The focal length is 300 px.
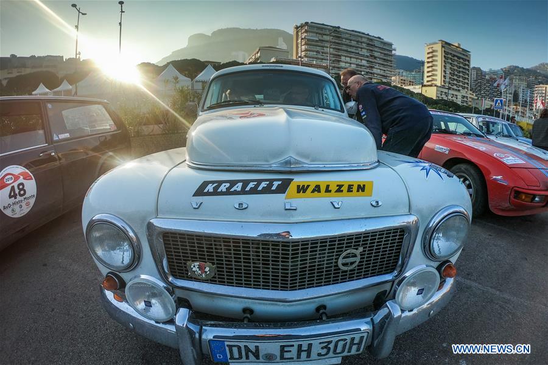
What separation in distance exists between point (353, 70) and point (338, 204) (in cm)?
335

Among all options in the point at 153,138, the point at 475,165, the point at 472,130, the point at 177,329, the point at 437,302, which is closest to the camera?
the point at 177,329

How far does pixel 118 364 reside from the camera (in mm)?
1755

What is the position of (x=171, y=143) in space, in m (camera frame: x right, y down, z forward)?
(-3.17, -1.22, 9.29)

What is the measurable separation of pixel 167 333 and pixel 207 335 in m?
0.24

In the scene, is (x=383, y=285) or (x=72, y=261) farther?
(x=72, y=261)

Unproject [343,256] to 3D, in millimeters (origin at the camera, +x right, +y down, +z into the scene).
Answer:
(342, 363, 1474)

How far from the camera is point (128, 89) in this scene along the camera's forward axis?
2027 centimetres

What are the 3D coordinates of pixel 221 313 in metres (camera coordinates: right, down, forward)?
(-0.27, 0.66, 1.52)

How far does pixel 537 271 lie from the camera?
293 cm

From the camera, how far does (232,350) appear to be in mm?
1336

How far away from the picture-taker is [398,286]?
5.08 ft

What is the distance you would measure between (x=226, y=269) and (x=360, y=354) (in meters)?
1.08

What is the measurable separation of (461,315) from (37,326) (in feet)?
9.98

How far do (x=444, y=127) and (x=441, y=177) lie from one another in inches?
168

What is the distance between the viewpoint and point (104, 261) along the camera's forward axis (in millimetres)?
1507

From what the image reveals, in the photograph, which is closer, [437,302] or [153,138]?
[437,302]

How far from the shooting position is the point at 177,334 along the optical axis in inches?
53.8

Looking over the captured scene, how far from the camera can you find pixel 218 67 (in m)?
37.1

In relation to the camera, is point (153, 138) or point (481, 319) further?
point (153, 138)

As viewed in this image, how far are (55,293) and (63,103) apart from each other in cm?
256

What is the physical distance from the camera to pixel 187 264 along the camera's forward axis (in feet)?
4.76

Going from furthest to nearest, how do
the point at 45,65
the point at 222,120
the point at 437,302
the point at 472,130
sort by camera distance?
the point at 45,65, the point at 472,130, the point at 222,120, the point at 437,302
